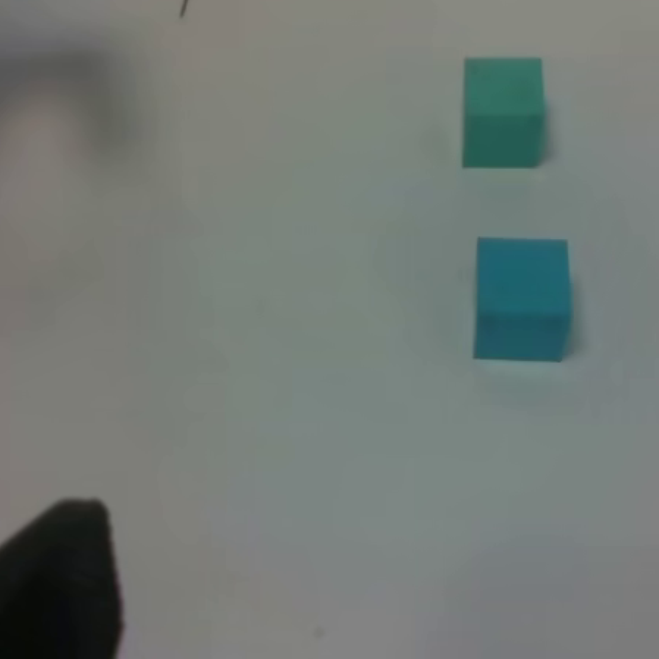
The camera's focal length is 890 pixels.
**Is the blue block @ (521, 300) left or right of the gripper, and by how much in cm? Answer in a sentence.**
With respect to the gripper tips, the lateral displacement of the blue block @ (521, 300) is 6.1cm to the right.

**Distance between end-effector fingertips and the teal-green block @ (504, 110) in cm? Answer in a sentence.**
The Euclidean distance from the gripper fingertips to the teal-green block @ (504, 110) is 35.3cm.

